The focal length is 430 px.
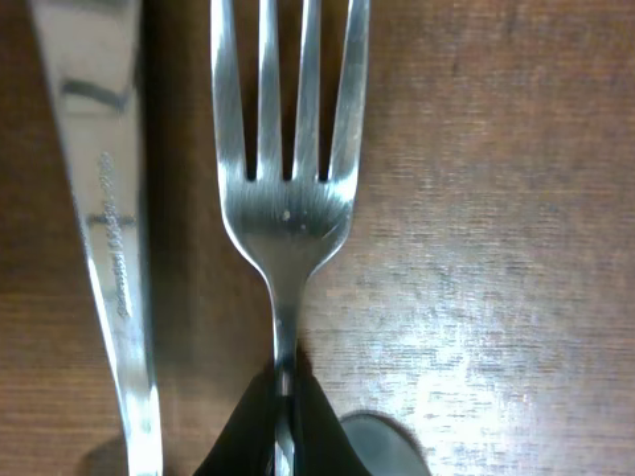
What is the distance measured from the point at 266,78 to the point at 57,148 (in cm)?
4.1

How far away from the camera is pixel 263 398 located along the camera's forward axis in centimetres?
7.8

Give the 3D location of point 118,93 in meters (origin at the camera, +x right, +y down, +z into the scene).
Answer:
(-0.033, -0.024, 0.068)

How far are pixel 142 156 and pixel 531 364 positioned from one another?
0.302ft

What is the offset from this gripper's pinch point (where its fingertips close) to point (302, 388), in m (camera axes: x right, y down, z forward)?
(0.005, -0.006, -0.012)

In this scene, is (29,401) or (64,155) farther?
(29,401)

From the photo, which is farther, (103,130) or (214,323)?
(214,323)

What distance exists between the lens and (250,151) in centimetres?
7.7

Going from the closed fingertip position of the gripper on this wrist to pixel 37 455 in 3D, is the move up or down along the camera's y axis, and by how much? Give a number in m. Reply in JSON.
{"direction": "down", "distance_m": 0.020}

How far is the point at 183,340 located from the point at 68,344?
0.085 feet

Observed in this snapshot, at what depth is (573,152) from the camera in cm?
8.2

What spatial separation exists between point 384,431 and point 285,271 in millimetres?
49

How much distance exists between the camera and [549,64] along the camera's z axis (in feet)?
0.252

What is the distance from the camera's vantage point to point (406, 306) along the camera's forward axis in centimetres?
9.1

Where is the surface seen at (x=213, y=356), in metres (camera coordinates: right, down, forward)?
(-0.023, 0.026, 0.093)

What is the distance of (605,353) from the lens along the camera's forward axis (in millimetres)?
99

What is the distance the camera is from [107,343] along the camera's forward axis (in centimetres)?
8.4

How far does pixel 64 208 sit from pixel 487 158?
81mm

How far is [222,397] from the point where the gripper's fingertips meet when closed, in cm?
1.4

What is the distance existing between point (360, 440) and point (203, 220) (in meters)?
0.064

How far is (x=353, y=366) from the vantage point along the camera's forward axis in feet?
0.315

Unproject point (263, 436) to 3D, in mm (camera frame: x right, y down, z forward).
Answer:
(-8, 31, 65)

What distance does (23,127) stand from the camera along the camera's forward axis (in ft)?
0.242

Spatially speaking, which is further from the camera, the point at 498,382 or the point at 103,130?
the point at 498,382

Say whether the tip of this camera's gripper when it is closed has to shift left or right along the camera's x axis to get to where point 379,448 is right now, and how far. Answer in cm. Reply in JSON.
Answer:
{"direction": "right", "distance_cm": 2.3}
